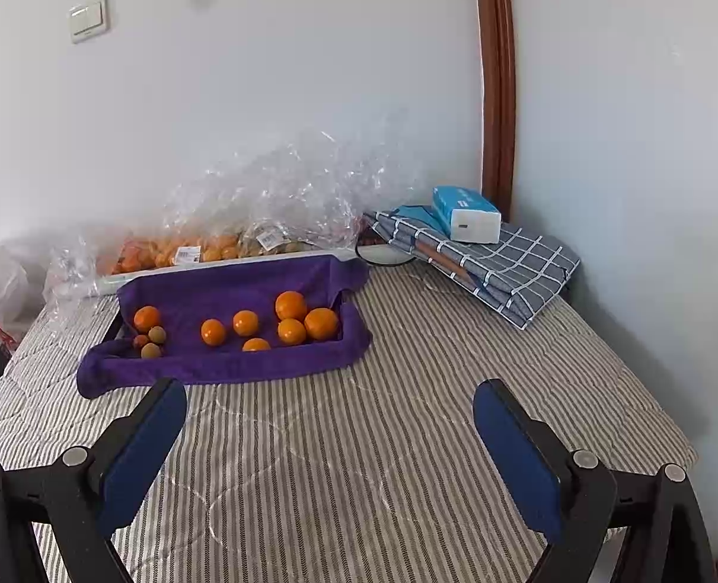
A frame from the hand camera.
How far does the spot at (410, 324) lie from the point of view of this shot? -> 47.2 centimetres
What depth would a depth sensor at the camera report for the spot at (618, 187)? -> 43.5 centimetres
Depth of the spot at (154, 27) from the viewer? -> 45.7 centimetres
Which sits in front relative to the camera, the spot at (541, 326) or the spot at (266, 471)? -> the spot at (266, 471)
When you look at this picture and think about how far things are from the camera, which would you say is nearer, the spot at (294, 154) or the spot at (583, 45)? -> the spot at (583, 45)
